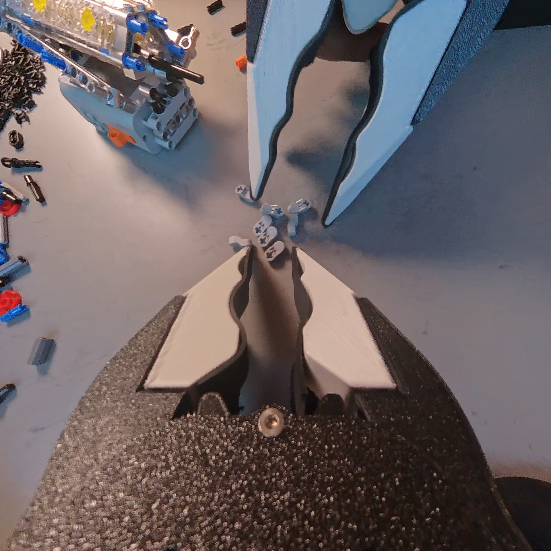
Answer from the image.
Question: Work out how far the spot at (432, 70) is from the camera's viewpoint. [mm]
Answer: It's about 99 mm away.

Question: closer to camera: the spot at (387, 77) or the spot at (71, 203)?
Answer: Going with the spot at (387, 77).

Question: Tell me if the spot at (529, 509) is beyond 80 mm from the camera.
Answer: Yes

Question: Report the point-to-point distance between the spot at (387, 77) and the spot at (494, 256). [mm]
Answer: The distance is about 127 mm.

